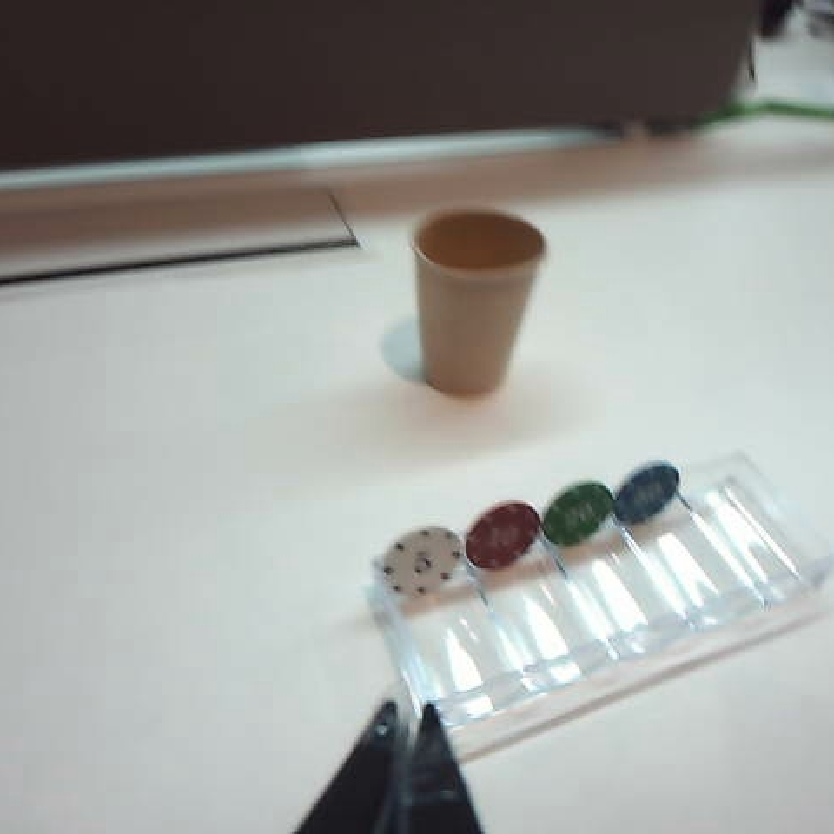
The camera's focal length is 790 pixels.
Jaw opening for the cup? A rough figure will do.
61 mm
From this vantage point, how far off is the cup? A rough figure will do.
411 mm
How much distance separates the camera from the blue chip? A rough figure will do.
391 mm
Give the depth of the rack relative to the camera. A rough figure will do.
367 mm
